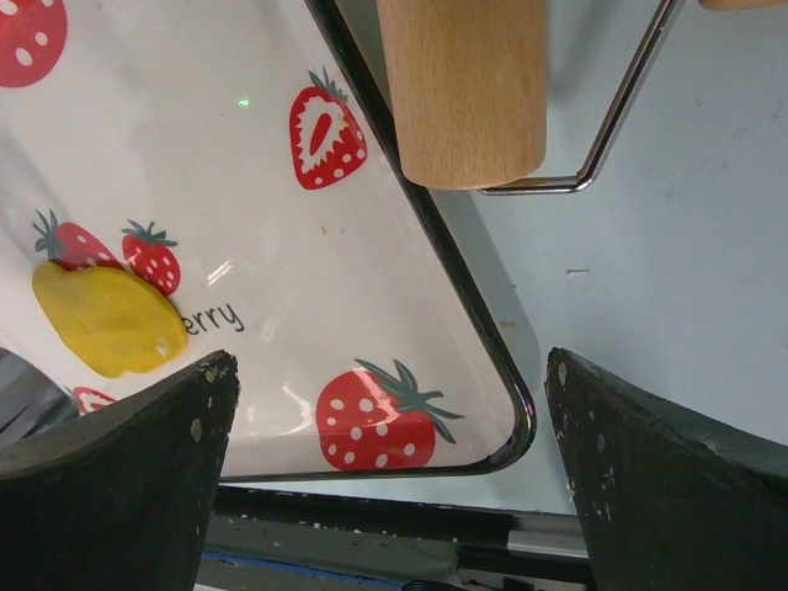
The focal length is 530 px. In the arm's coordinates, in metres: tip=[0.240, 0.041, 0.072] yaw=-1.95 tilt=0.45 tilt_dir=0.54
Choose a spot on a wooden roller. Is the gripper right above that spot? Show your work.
Wooden roller: at (469, 85)
Where the gripper would land: (444, 264)
Error right in the image ≈ 0.012 m
Error up in the image ≈ 0.070 m
Image right, in the arm's axes = (cos(yaw), sin(yaw)) = (cos(-1.95), sin(-1.95)) = (-0.370, -0.929)
Image up, in the arm's axes = (-sin(yaw), cos(yaw)) = (0.929, -0.370)
Move = error right × image right + error up × image up = 0.012 × (-0.370, -0.929) + 0.070 × (0.929, -0.370) = (0.061, -0.037) m
Target = tip + move = (0.240, 0.041) + (0.061, -0.037) = (0.301, 0.004) m
Distance to move = √(0.061² + (-0.037)²) = 0.071 m
Lined up (within 0.02 m)? 0.071 ≥ 0.02, so no
